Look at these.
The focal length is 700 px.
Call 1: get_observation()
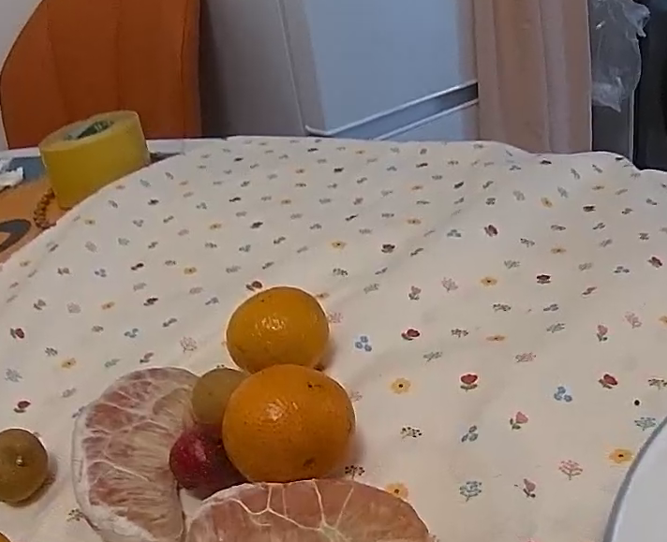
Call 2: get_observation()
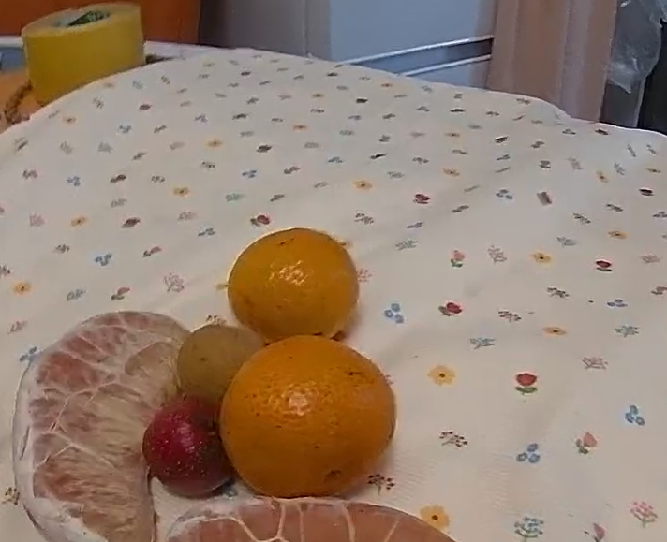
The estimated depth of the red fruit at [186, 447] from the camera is 6 inches.
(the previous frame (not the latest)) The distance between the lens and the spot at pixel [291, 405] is 8 inches.
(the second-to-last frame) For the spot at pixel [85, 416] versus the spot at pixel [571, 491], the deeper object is the spot at pixel [85, 416].
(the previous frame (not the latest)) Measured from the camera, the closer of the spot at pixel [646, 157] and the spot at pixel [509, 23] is the spot at pixel [509, 23].
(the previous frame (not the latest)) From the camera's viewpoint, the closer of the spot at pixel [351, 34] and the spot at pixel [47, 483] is the spot at pixel [47, 483].
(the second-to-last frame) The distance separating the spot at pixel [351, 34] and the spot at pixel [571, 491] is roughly 34 inches.
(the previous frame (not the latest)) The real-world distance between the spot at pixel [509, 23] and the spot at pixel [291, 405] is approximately 41 inches.
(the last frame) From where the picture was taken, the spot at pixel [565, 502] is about 7 inches away.
